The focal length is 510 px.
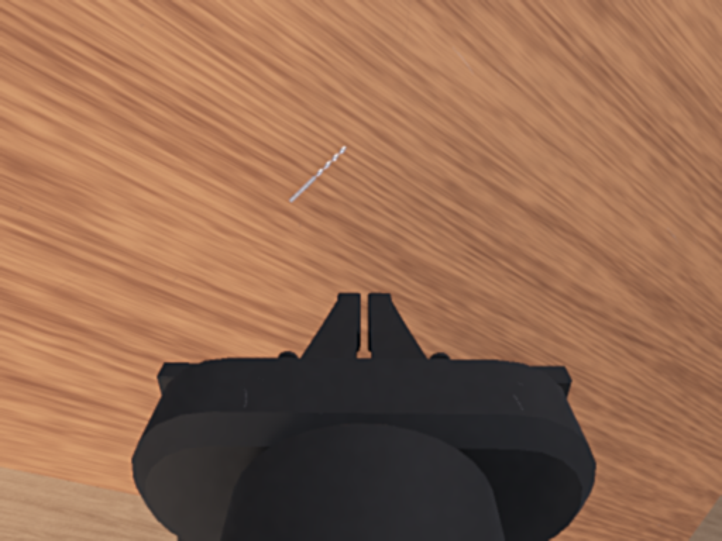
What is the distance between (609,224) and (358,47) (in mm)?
305

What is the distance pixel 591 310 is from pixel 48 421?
50.2 centimetres

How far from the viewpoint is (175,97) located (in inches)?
13.20

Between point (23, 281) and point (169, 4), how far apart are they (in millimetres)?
205

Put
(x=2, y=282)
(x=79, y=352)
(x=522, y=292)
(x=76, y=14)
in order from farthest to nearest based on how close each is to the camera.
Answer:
(x=522, y=292) > (x=79, y=352) > (x=2, y=282) > (x=76, y=14)

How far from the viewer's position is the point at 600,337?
0.546 m

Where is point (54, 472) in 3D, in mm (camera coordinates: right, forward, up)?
(-235, 388, -155)

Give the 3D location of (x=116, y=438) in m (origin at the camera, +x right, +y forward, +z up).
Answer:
(-0.192, 0.396, -0.132)

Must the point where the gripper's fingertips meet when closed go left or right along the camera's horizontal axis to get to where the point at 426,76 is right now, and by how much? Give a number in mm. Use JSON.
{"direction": "right", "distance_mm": 49}

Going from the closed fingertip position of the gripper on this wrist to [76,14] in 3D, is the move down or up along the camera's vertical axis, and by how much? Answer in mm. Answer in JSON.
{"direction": "up", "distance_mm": 164}

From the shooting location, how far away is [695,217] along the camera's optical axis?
1.765 ft

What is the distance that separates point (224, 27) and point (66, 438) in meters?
0.321

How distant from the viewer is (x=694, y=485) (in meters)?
0.705

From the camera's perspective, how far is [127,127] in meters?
0.331

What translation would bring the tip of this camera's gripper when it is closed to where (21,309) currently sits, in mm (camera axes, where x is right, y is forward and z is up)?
(-232, 182, -16)

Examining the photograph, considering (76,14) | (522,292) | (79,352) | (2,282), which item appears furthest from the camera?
(522,292)

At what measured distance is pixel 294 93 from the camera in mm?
360

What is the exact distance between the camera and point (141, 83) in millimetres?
326

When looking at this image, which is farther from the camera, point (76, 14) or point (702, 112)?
point (702, 112)

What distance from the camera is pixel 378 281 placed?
0.431 meters

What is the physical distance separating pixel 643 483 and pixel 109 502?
140.4cm

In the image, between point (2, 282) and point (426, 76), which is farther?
point (426, 76)

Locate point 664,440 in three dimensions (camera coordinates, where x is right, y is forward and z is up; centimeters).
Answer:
(38.9, 64.7, -21.8)

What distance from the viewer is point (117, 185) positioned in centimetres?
34.0

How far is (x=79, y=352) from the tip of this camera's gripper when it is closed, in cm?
29.4

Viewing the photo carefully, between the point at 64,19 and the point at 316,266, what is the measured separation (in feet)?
0.755

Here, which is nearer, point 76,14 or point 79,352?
point 76,14
